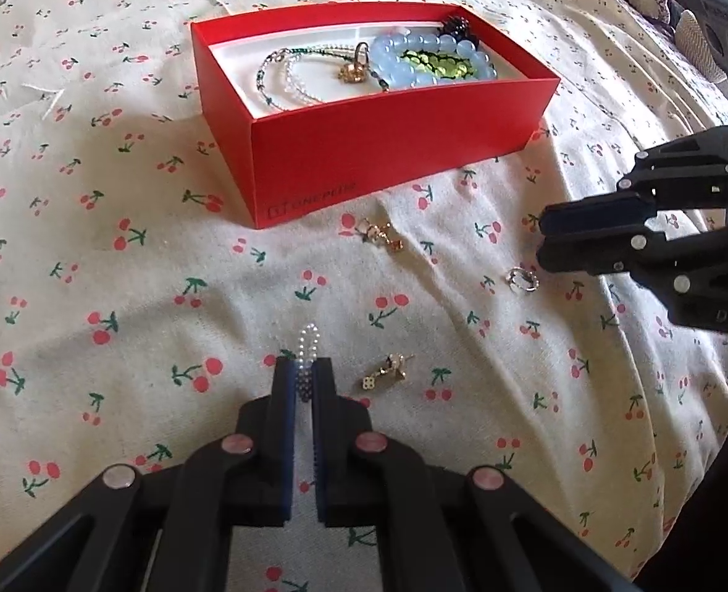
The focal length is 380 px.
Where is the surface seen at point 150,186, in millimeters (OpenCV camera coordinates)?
(-91, -48, 141)

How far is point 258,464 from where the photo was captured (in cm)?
7.5

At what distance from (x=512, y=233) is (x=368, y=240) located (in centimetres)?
8.2

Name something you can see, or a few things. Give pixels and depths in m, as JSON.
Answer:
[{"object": "bed", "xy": [8, 269], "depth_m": 0.115}]

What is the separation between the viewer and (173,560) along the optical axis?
0.147 ft

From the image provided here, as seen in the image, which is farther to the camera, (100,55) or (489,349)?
(100,55)

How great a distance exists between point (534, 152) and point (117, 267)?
237 mm

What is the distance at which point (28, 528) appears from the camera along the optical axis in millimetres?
80

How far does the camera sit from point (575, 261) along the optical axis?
0.486 feet

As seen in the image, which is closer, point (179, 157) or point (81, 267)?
point (81, 267)

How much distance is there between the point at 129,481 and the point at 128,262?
96 mm

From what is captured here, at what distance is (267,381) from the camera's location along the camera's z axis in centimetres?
13.1

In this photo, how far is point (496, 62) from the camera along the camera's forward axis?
7.60 inches

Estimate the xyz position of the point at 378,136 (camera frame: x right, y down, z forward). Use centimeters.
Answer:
(0.7, -6.3, 14.2)

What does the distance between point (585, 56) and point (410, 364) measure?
42.4cm

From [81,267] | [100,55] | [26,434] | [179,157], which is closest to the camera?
[26,434]

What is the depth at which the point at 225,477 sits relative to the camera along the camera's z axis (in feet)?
0.222

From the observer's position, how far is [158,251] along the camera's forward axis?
13.1 cm
